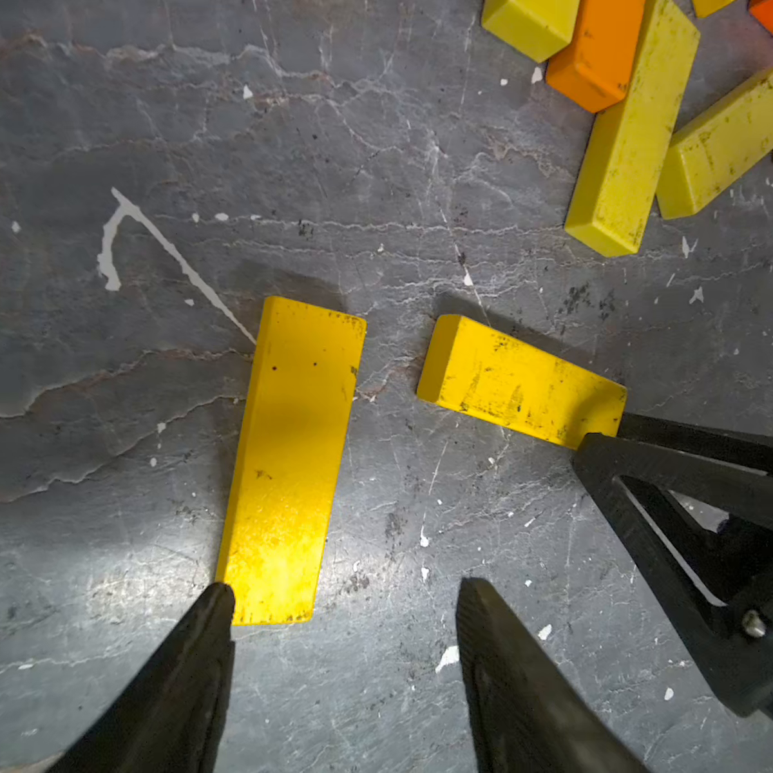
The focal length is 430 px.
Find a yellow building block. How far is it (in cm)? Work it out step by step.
Location: (629, 140)
Opposite edges: (597, 116), (670, 137)
Size in pixels = √((670 - 597)² + (137 - 116)²) = 76 px
True size ≈ 3.1 cm
Depth = focal length × true size / size in pixels = 430 × 3.1 / 76 = 17.5 cm
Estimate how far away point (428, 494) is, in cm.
16.3
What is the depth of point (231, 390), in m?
0.132
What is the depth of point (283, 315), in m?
0.121
